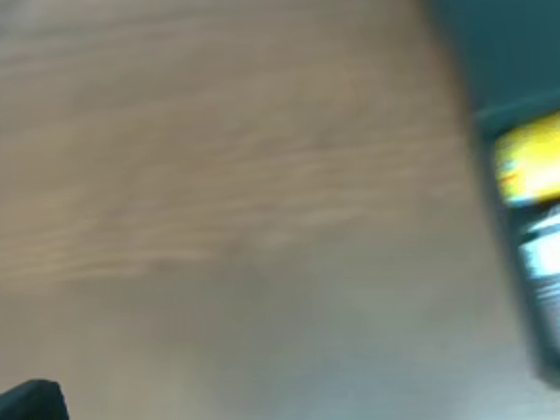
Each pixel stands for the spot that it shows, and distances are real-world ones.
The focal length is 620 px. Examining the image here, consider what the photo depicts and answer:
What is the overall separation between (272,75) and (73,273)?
236mm

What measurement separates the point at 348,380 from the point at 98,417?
0.206 metres

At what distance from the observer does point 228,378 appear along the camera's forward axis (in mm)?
499

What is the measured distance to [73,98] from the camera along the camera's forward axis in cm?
56.6

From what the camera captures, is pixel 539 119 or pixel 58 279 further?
pixel 58 279

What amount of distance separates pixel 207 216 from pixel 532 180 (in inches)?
10.17

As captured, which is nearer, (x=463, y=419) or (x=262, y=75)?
(x=463, y=419)

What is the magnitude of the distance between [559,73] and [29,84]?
44.9cm

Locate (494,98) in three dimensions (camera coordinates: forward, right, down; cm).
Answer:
(40.4, 14.4, -7.5)

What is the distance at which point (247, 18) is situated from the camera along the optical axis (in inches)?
21.18

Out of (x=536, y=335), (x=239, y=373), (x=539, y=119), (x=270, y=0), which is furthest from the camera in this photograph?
(x=270, y=0)

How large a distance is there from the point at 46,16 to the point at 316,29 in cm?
25.1

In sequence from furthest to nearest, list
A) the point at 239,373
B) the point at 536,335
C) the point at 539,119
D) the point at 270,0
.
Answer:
1. the point at 270,0
2. the point at 239,373
3. the point at 536,335
4. the point at 539,119

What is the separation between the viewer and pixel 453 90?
48.7 centimetres

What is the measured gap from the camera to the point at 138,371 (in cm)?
51.7

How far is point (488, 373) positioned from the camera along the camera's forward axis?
454mm

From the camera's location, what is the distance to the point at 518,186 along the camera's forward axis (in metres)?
0.416

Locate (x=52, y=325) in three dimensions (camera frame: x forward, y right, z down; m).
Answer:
(0.541, -0.188, 0.096)

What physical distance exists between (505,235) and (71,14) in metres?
0.427

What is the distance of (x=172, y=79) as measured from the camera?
54.7cm

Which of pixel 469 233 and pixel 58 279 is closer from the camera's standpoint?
pixel 469 233

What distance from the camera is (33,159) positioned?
1.861ft

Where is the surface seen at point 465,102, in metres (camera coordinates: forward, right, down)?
(0.484, 0.149, -0.087)
